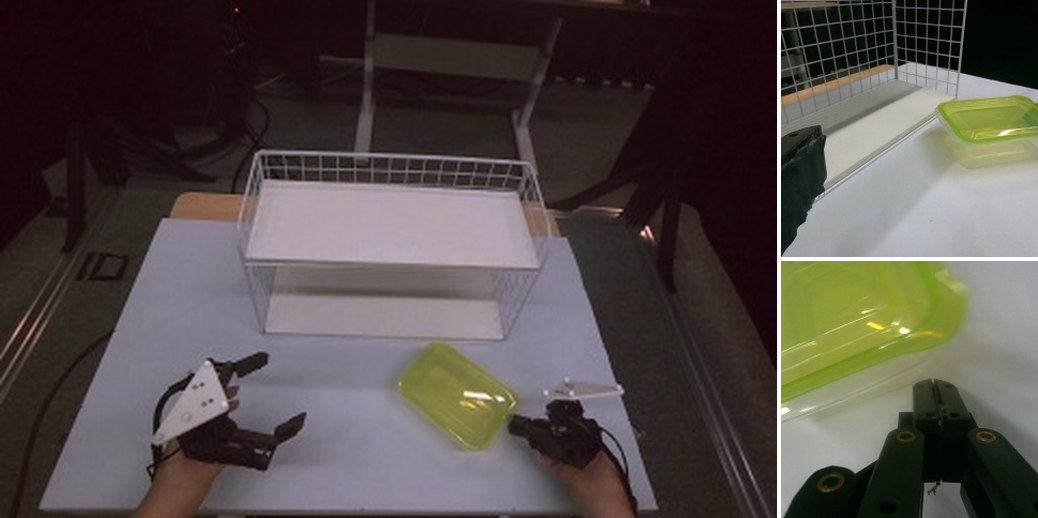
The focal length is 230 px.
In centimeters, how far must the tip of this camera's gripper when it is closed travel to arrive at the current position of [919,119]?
26.5

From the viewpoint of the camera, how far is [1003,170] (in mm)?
291

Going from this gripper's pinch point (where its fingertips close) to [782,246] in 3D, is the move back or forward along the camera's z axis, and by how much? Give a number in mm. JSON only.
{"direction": "back", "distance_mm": 49}

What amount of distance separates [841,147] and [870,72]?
1.202 ft

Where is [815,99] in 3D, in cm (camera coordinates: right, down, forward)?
(-18.2, -5.5, 45.5)

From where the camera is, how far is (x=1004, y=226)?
222 millimetres

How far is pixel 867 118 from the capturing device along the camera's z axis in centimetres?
37.6

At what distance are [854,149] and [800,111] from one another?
168mm

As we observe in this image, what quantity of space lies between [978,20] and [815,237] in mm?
751

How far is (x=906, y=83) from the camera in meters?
0.509

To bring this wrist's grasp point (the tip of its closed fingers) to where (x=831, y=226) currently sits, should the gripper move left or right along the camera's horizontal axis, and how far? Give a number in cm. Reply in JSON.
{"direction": "left", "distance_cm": 8.5}

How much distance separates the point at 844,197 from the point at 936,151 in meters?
0.138

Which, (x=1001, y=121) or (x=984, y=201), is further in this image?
(x=1001, y=121)

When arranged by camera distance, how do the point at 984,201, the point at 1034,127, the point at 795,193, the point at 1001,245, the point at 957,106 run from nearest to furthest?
the point at 795,193
the point at 1001,245
the point at 984,201
the point at 1034,127
the point at 957,106

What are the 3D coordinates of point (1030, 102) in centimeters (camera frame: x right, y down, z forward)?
(18.1, -3.9, 34.6)

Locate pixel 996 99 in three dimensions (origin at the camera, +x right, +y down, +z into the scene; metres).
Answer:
(0.134, -0.045, 0.356)

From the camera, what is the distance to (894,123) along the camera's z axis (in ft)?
1.196

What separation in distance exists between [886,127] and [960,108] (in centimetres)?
11.4

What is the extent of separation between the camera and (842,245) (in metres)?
0.205

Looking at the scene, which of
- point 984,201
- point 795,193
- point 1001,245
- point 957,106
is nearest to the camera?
point 795,193

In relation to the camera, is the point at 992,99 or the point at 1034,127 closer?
the point at 1034,127

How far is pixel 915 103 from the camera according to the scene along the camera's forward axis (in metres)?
0.428

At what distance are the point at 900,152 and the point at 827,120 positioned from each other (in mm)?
134

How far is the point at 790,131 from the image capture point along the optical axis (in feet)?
1.122

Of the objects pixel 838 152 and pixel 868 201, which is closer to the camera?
pixel 868 201

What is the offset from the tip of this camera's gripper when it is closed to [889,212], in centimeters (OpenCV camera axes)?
(-3.1, 7.8, 12.3)

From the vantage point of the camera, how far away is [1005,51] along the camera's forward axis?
0.715 m
